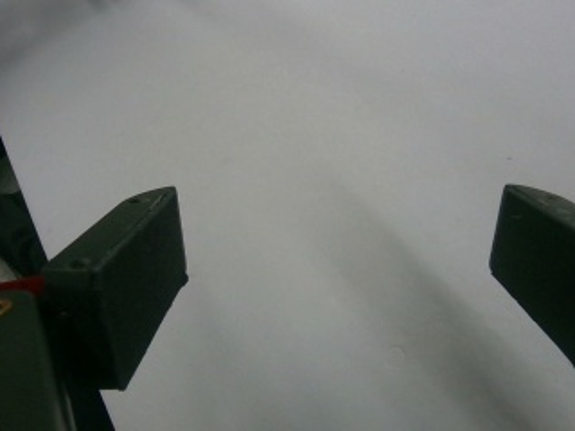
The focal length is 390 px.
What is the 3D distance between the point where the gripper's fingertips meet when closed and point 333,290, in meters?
0.046

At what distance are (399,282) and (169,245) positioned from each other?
3.46 inches

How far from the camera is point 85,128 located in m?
0.252

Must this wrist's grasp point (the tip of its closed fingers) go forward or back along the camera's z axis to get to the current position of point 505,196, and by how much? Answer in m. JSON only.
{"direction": "back", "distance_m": 0.018}

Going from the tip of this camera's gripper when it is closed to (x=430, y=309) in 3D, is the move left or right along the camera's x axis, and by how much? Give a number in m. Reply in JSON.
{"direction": "right", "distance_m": 0.035}

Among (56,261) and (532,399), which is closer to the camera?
(56,261)

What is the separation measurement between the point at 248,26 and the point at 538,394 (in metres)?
0.243

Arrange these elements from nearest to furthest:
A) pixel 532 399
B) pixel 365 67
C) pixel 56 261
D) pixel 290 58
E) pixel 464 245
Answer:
pixel 56 261, pixel 532 399, pixel 464 245, pixel 365 67, pixel 290 58

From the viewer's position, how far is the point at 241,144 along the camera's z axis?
203mm

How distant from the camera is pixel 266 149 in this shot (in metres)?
0.196

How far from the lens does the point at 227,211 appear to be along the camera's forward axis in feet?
0.611

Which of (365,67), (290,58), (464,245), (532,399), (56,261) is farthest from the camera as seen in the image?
(290,58)

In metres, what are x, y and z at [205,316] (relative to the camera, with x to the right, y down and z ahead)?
(-0.034, 0.042, 0.164)

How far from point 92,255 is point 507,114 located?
0.166m

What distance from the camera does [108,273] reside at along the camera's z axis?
68 mm

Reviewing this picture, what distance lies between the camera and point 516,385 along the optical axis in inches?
4.59

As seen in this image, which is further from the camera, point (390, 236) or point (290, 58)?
point (290, 58)

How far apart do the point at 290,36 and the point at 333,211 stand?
123 mm

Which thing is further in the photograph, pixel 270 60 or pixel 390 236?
pixel 270 60

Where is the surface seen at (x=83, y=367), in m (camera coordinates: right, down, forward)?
(-0.035, 0.026, 0.069)

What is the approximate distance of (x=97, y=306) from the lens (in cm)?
6.6

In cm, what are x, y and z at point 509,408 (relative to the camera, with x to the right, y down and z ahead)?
(6.8, 5.9, 11.4)

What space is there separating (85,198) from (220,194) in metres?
0.084

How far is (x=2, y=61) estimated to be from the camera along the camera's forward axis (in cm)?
33.0

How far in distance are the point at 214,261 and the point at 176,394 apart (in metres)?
0.055

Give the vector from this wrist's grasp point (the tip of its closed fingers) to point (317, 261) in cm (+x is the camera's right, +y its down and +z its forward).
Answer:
(-0.3, 1.2, 4.7)

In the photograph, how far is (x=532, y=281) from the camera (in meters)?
0.085
